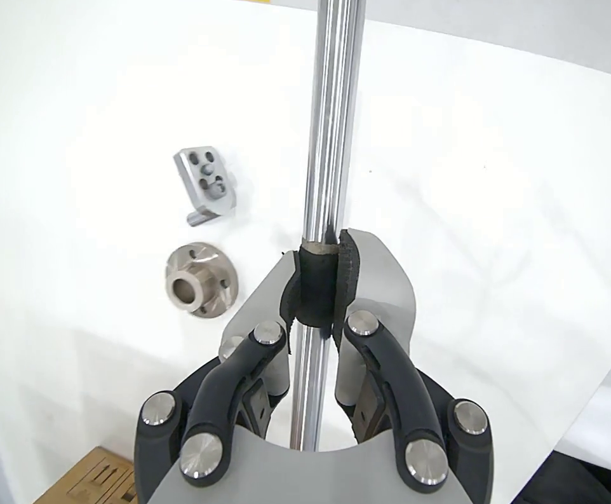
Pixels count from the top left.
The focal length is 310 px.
Which is at less depth: the spot at pixel (131, 477) or the spot at pixel (225, 161)?
[A] the spot at pixel (131, 477)
[B] the spot at pixel (225, 161)
Answer: [B] the spot at pixel (225, 161)
How far do you reckon the spot at pixel (225, 161) is from the spot at pixel (478, 401)?
[A] 98 centimeters
[B] 22 centimeters
[C] 46 centimeters
Answer: [B] 22 centimeters
quick q: the spot at pixel (530, 404) farther from cam than the spot at pixel (441, 50)?
[A] Yes
[B] No
Answer: [A] Yes
Quick one: the spot at pixel (478, 401) or the spot at pixel (594, 329), which is farther out from the camera?
[A] the spot at pixel (594, 329)
[B] the spot at pixel (478, 401)
Answer: [B] the spot at pixel (478, 401)
Based on this photo, what's the distance between the spot at pixel (359, 136) and the spot at pixel (441, 50)?
[A] 6 centimeters
[B] 3 centimeters
Answer: [A] 6 centimeters
